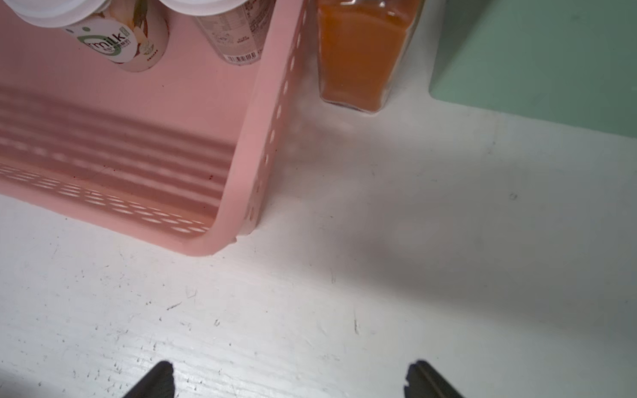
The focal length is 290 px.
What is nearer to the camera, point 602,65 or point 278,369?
point 602,65

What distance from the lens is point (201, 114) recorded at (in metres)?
0.20

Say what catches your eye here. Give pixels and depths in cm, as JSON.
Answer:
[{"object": "mint-green organiser", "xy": [567, 45], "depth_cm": 14.0}, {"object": "brown spice jar", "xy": [367, 35], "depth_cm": 13.1}]

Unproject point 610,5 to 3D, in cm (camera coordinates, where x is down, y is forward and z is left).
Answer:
(-6.5, 11.9, -10.5)

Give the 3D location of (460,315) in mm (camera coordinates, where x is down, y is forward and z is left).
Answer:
(67, 183, -85)

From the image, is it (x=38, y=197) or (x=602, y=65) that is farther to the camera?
(x=602, y=65)

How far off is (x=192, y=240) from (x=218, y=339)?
10.3cm

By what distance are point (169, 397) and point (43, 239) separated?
18.6cm

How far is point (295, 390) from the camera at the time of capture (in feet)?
0.58

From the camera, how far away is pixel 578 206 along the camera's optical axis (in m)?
0.19

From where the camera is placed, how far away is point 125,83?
7.92 inches

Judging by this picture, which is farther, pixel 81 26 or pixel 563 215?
pixel 563 215

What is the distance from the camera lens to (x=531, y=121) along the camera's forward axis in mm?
200

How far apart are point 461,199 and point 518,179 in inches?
1.43

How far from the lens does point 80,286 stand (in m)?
0.18

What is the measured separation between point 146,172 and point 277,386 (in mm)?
161

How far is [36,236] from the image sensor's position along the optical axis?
0.19 metres

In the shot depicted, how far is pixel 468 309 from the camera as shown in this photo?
0.604 feet
